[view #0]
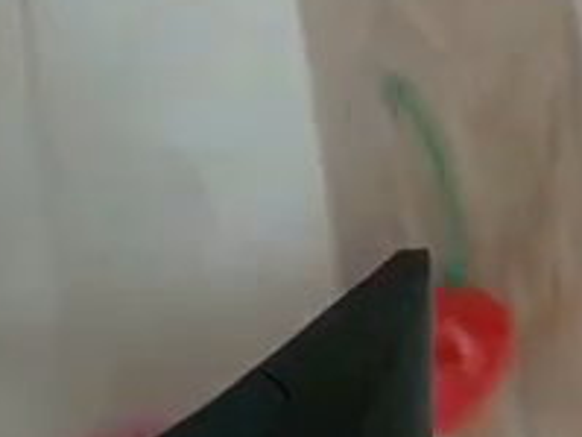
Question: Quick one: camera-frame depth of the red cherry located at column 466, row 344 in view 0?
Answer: 137 mm

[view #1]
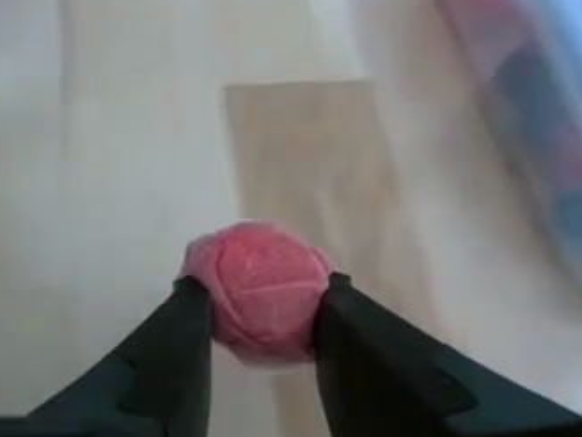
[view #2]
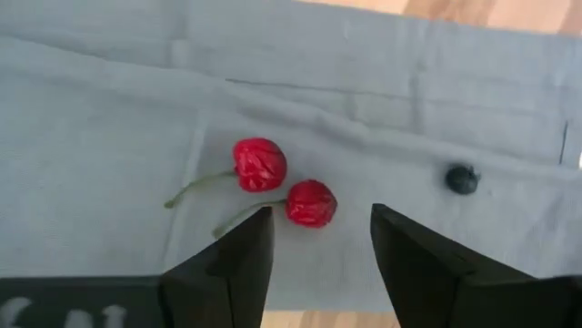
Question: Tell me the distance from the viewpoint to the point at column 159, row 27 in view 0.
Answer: 158 mm

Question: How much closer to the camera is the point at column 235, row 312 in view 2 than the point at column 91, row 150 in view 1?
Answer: 83 mm

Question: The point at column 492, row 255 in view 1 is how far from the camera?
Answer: 163 mm

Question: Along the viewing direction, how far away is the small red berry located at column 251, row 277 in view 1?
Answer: 101 mm

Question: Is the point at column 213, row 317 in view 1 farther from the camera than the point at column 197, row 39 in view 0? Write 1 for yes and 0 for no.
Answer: 0

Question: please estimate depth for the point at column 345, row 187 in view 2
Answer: 139 mm

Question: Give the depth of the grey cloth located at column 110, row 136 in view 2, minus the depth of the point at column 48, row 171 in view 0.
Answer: -37 mm

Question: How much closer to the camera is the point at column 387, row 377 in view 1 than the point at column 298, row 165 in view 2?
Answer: 62 mm

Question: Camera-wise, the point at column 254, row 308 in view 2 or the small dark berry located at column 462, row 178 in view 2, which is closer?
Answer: the point at column 254, row 308 in view 2

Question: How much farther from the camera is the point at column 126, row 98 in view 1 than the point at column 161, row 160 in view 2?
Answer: 30 mm

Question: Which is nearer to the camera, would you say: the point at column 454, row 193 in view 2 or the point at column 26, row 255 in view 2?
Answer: the point at column 26, row 255 in view 2

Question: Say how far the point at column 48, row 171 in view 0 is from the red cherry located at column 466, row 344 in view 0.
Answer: 71 mm

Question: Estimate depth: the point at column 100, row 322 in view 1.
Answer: 127 mm

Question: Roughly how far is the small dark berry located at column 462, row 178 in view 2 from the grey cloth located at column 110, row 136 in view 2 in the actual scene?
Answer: 163 mm

